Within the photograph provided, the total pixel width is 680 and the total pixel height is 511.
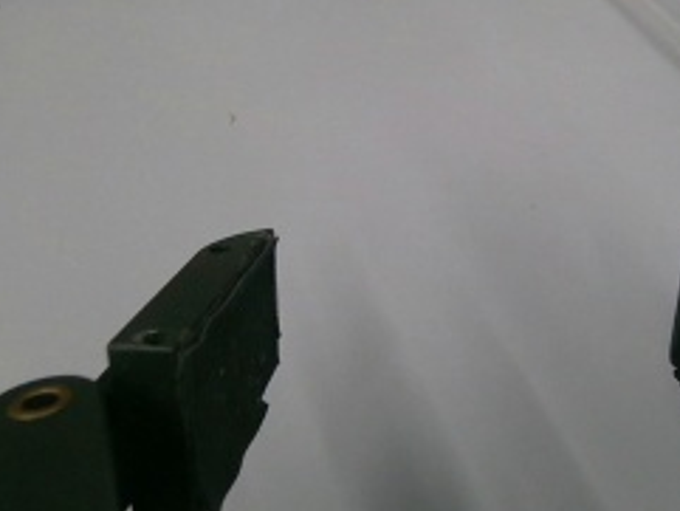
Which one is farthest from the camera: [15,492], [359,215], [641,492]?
[359,215]

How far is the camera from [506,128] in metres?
0.179

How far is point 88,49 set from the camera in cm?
22.2

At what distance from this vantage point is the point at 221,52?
21.4cm

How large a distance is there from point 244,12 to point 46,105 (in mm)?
74

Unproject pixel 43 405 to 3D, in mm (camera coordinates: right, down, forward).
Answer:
(-31, 16, 69)

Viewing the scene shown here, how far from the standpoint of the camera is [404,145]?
0.180 meters

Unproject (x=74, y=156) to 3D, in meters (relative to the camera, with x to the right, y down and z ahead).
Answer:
(-0.078, -0.030, 0.192)

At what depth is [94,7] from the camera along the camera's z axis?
237 mm

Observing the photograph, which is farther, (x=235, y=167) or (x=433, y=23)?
(x=433, y=23)

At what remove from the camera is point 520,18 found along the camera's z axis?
20.8cm

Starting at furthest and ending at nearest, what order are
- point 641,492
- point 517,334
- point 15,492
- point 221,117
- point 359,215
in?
point 221,117 > point 359,215 > point 517,334 > point 641,492 > point 15,492

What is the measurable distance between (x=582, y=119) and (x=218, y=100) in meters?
0.115

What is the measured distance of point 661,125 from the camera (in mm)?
173

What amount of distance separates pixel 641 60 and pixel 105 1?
7.71 inches

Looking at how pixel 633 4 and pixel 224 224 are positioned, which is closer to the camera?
pixel 224 224

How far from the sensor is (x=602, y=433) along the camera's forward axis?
127mm

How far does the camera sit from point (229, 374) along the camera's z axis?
0.080 meters

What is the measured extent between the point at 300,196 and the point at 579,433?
0.094 meters

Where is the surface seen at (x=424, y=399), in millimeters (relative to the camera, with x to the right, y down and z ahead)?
(19, 32, 136)

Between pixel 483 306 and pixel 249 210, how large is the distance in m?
0.069

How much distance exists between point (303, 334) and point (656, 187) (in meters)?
0.104
